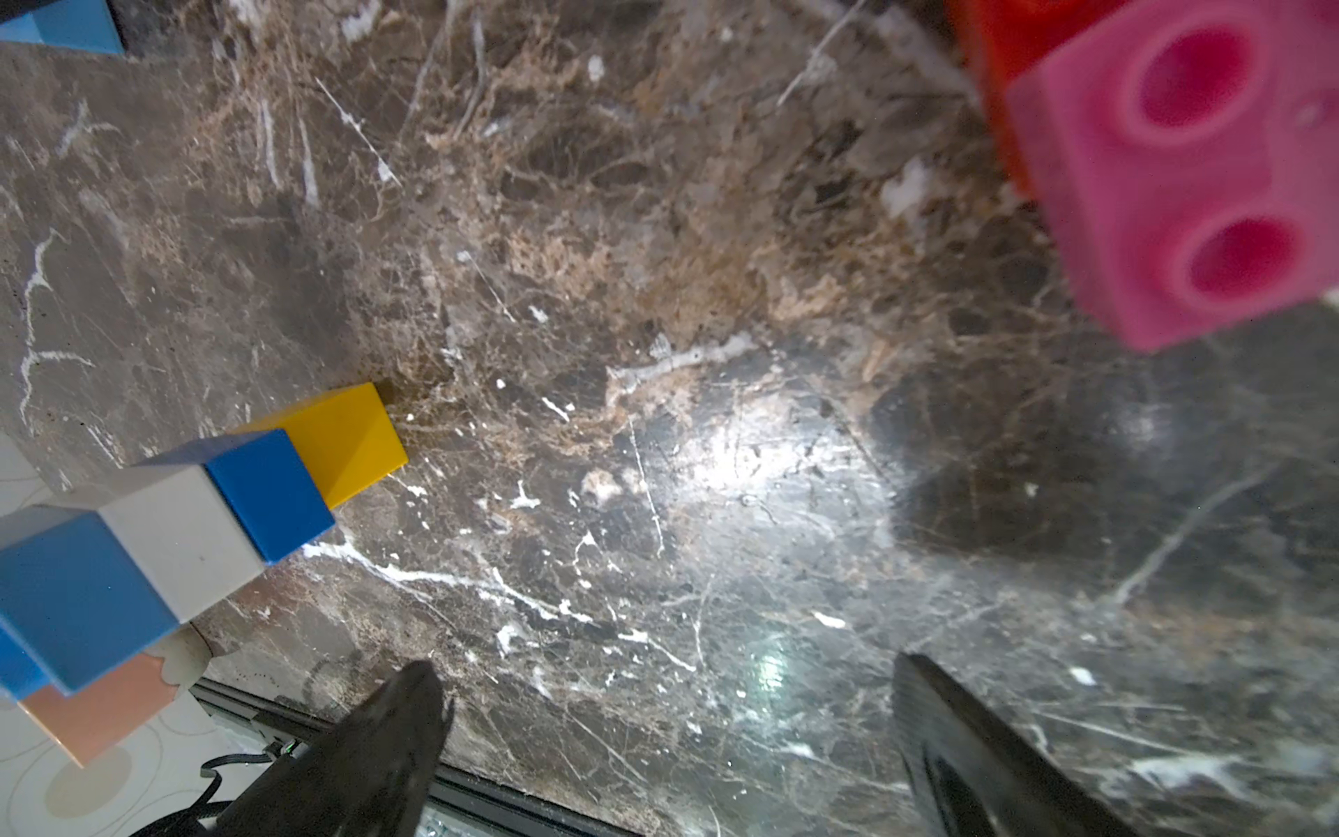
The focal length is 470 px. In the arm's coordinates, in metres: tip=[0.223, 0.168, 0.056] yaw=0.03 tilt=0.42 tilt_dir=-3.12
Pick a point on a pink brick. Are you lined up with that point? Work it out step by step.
Pink brick: at (1178, 114)
Spot straight below the gripper: (739, 532)
Gap right in the image: about 0.047 m
Gap up in the image: about 0.093 m
Image right, in the arm's axes = (cos(yaw), sin(yaw)) = (cos(0.03), sin(0.03)) = (1.000, 0.030)
Image up, in the arm's axes = (-sin(yaw), cos(yaw)) = (-0.030, 1.000)
Move = gap right * image right + gap up * image up = 0.047 * (1.000, 0.030) + 0.093 * (-0.030, 1.000) = (0.044, 0.094) m
Target = tip + move = (0.223, 0.168) + (0.044, 0.094) = (0.267, 0.262) m
Length of the move = sqrt(0.044^2 + 0.094^2) = 0.104 m
Lined up (within 0.02 m)? 0.104 >= 0.02, so no
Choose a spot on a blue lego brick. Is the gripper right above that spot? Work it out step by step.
Blue lego brick: at (258, 472)
Spot straight below the gripper: (739, 532)
Gap right in the image: about -0.125 m
Gap up in the image: about 0.017 m
Image right, in the arm's axes = (cos(yaw), sin(yaw)) = (cos(0.03), sin(0.03)) = (1.000, 0.030)
Image up, in the arm's axes = (-sin(yaw), cos(yaw)) = (-0.030, 1.000)
Move = gap right * image right + gap up * image up = -0.125 * (1.000, 0.030) + 0.017 * (-0.030, 1.000) = (-0.126, 0.013) m
Target = tip + move = (0.223, 0.168) + (-0.126, 0.013) = (0.097, 0.181) m
Length of the move = sqrt((-0.126)^2 + 0.013^2) = 0.127 m
Lined up (within 0.02 m)? 0.127 >= 0.02, so no
